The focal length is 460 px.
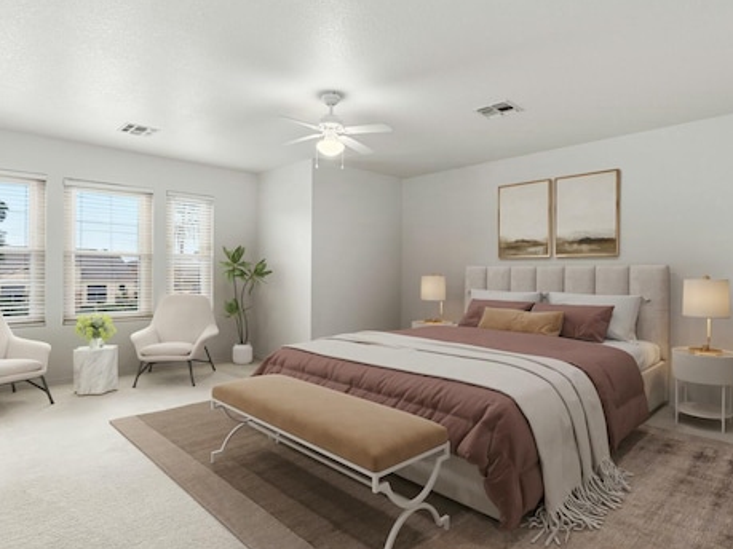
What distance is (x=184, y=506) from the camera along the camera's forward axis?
244 centimetres

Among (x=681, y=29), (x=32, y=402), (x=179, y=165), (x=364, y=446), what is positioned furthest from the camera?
(x=179, y=165)

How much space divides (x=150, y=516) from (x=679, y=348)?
4.17 metres

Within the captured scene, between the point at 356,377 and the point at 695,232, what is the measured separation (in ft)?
11.4

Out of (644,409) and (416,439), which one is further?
(644,409)

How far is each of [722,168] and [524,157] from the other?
6.20 ft

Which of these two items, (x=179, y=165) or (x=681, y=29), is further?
(x=179, y=165)

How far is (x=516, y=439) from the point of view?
7.19 feet

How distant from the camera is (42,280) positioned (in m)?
4.83

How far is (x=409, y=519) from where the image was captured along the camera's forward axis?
231 centimetres

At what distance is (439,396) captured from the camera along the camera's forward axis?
251 centimetres

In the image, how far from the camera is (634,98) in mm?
3631

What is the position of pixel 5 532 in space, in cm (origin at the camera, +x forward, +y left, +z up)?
(217, 173, -123)

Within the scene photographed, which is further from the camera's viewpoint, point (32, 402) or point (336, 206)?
point (336, 206)

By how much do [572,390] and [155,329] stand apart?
444 cm

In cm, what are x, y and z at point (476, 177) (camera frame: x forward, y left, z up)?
(587, -140, 124)

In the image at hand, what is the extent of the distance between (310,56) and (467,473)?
2631mm

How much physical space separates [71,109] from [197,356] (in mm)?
2994

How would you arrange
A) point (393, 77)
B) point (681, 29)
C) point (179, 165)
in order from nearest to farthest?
1. point (681, 29)
2. point (393, 77)
3. point (179, 165)

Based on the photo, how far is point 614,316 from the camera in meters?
4.25

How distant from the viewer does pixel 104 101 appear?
146 inches

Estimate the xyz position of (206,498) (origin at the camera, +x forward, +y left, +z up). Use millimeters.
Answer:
(2504, 876, -1226)

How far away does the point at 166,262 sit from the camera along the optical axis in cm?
569
